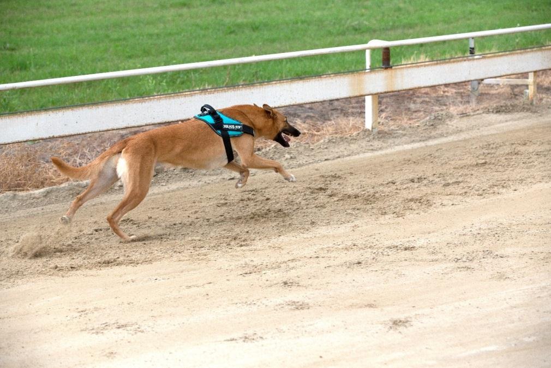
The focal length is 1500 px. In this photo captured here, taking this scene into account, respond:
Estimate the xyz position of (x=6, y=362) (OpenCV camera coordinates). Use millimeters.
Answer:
(-1382, 916, 7699)

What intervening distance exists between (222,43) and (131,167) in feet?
63.0

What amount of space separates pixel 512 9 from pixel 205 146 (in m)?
25.1

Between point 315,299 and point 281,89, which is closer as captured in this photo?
point 315,299

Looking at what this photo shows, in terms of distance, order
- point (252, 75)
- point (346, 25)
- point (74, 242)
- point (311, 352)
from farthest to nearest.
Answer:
point (346, 25) → point (252, 75) → point (74, 242) → point (311, 352)

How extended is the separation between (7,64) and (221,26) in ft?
33.6

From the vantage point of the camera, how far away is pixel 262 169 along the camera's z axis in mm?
14500

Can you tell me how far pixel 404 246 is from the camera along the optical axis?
10.7 m

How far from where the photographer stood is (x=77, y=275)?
1045 cm

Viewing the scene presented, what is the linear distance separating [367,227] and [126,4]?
95.2ft

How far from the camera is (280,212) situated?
1319 cm

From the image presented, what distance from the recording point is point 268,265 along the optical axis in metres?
10.3

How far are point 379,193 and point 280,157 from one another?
9.33 ft

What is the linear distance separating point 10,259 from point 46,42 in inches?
739

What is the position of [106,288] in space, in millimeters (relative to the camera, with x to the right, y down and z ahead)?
(-1096, 678, 9719)

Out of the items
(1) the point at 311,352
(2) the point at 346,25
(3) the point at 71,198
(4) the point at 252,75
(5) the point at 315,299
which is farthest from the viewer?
(2) the point at 346,25

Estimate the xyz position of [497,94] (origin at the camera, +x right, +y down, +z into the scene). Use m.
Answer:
(3.23, -1.30, 21.78)

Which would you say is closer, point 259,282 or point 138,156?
point 259,282

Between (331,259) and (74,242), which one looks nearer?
(331,259)

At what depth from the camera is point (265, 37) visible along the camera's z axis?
32.5 m

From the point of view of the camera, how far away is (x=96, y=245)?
12.0 meters

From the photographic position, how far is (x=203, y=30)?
34312mm

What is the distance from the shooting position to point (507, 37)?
96.6 feet
